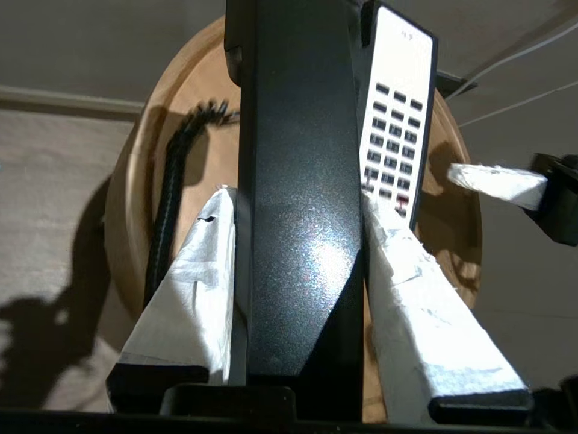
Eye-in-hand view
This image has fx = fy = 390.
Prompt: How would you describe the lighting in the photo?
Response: Uneven, with a bright glare and dark shadows

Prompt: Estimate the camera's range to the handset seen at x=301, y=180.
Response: 4.0 in

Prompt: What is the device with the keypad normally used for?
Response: It is normally used for making and receiving phone calls.

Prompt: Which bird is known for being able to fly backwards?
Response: The hummingbird is known for being able to fly backwards.

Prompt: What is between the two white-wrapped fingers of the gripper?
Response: A long black telephone handset is between the gripper's fingers.

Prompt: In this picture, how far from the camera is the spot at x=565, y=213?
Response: 12.1 in

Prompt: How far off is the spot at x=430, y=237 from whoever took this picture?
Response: 18.1 in

